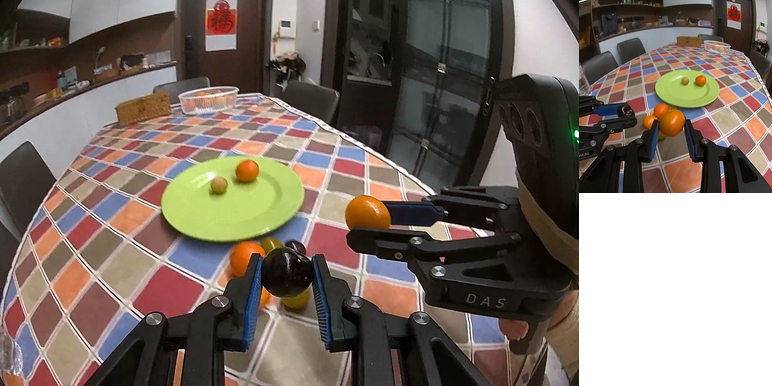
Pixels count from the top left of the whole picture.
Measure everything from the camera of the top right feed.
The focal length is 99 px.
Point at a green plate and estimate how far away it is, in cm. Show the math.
Location: (670, 95)
Endpoints: (654, 88), (719, 88)
Apparent size = 719 - 654 = 65 px
True size: about 21.5 cm
Distance = focal length * true size / apparent size = 99 * 21.5 / 65 = 32.7 cm
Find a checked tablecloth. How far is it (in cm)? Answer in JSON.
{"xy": [742, 121], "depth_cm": 21.6}
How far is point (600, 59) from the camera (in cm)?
72.7
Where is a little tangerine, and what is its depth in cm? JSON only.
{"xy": [700, 80], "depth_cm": 32.9}
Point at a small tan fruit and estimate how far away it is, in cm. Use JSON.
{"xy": [685, 80], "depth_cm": 34.5}
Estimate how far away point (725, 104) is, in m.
0.271
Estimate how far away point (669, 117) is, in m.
0.108
